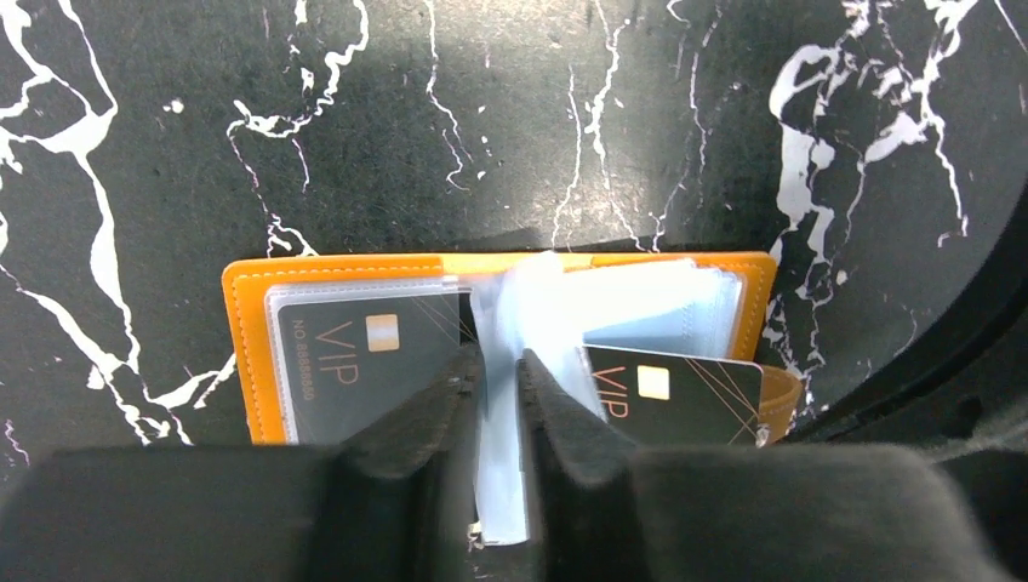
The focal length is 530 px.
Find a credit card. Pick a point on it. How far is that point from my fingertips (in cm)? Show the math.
Where the fingertips would meet: pixel (496, 358), depth ≈ 14.9 cm
Credit card: pixel (679, 399), depth ≈ 14.3 cm
Ahead = object depth − fingertip depth = 14.3 − 14.9 = -0.6 cm
Right of the fingertips ≈ 5.0 cm
Down from the fingertips ≈ 1.1 cm
Straight-line distance = √(ahead² + right² + down²) = √((-0.6)² + 5.0² + 1.1²) = 5.2 cm
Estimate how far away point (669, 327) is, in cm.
15.4
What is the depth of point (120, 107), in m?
0.123
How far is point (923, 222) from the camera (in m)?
0.166
